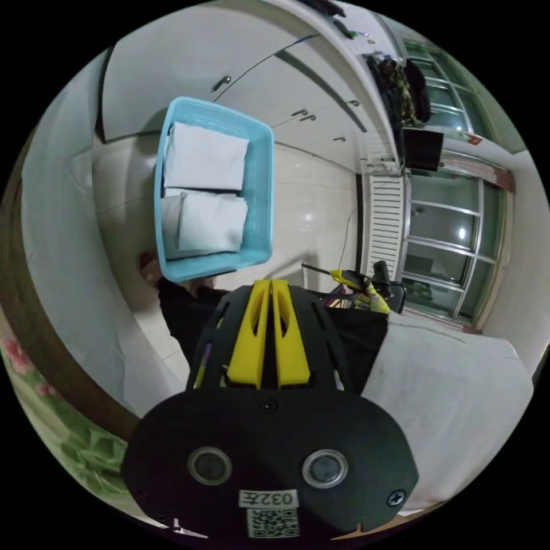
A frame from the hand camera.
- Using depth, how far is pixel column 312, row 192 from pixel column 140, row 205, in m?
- 1.258 meters
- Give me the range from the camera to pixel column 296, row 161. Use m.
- 1.053 meters
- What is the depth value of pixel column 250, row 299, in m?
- 0.100 meters
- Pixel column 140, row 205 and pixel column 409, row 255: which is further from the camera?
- Pixel column 409, row 255
